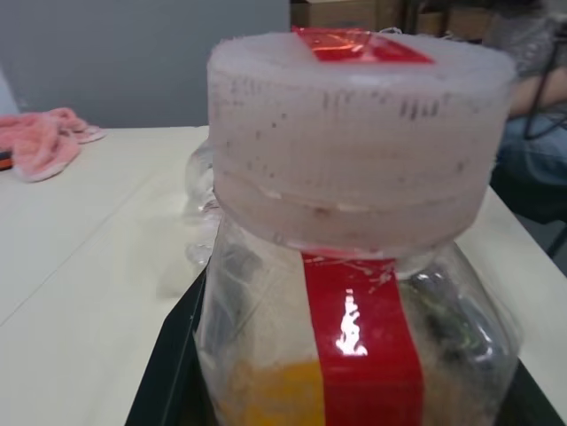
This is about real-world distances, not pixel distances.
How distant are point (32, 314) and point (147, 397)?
27.9cm

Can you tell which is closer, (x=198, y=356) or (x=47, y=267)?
(x=198, y=356)

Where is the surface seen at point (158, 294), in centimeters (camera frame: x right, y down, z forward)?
(-10.5, 6.5, 28.1)

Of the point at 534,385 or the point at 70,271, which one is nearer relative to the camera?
the point at 534,385

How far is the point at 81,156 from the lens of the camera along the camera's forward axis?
0.534 metres

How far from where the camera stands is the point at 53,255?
1.086 feet

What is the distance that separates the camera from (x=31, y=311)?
0.883 feet

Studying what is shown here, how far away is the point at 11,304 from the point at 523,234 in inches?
17.37

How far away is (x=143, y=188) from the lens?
44.2 centimetres

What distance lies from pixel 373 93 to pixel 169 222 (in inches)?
13.09

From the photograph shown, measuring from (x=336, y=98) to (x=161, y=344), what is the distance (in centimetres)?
5.6

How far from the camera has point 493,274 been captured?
278mm

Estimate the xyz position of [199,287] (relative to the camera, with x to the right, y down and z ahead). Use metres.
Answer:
(-0.018, 0.015, 0.072)

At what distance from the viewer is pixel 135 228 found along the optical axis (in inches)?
14.34

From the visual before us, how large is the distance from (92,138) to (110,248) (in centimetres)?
38.1

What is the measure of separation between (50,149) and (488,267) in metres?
0.634

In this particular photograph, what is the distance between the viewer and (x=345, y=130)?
0.068 meters

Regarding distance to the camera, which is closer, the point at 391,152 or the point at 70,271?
the point at 391,152

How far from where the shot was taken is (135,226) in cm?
36.7

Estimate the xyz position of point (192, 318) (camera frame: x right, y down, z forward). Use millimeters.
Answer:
(-18, 20, 68)

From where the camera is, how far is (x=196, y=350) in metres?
0.063
